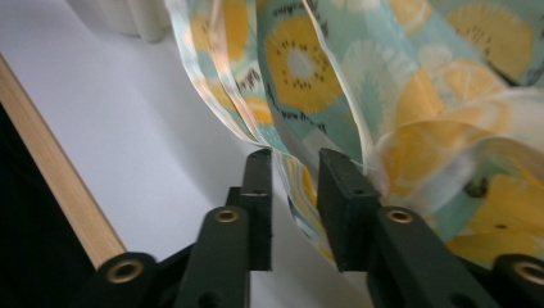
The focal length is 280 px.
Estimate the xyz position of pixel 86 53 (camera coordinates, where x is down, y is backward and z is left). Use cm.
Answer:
(-7.0, -19.4, 12.9)

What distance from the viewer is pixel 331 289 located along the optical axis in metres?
0.127

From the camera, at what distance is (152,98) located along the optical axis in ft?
0.583

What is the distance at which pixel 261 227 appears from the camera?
73 mm

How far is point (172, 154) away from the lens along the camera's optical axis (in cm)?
15.8

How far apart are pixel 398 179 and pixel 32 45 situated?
0.247 m

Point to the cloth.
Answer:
(385, 82)

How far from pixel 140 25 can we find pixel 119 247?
0.147 metres

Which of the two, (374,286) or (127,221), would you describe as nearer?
(374,286)

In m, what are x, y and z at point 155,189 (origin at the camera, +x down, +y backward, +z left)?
(0.019, -0.147, 0.061)

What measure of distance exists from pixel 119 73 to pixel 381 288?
7.70 inches

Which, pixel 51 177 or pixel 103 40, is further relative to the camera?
pixel 103 40

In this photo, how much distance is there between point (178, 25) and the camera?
102 mm

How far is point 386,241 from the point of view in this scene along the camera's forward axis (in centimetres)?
6.0

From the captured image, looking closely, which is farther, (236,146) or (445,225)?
(236,146)

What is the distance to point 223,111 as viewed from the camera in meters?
0.101

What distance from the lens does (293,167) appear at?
10.2cm

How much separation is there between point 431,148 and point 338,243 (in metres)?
0.040
